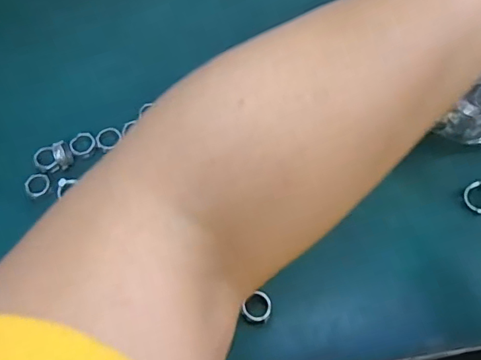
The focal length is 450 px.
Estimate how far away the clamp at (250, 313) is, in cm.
33.1
